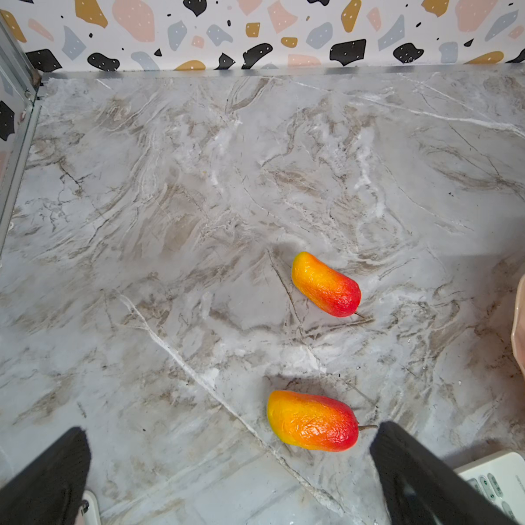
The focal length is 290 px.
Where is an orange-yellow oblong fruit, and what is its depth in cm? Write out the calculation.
Pixel: (327, 287)
Edge pixels: (292, 266), (357, 307)
Apparent size = √((357 − 292)² + (307 − 266)²) = 77 px
Physical size ≈ 7.6 cm
Depth = focal length × physical size / apparent size = 290 × 7.6 / 77 = 28.6 cm
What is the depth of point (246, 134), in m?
0.422
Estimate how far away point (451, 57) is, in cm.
49.2
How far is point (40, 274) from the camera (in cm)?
34.8
